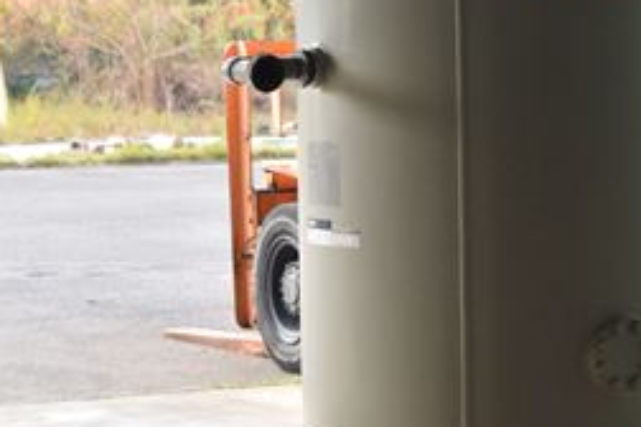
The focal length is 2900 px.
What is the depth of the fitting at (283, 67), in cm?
675.0
